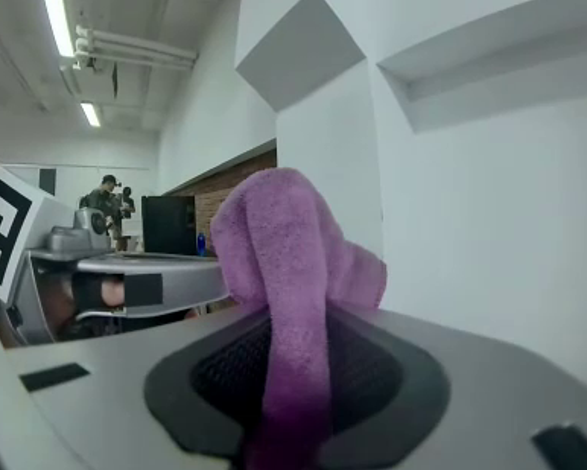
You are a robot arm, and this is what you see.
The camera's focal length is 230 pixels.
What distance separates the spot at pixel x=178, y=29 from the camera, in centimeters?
around 166.9 cm
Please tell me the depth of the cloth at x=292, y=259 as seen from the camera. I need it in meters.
around 0.097 m
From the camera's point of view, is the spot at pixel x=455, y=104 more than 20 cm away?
yes
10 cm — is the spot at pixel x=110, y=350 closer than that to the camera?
yes
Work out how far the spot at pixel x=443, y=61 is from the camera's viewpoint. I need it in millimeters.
around 381 mm
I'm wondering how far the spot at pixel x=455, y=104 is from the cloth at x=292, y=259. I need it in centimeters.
around 60.1 cm
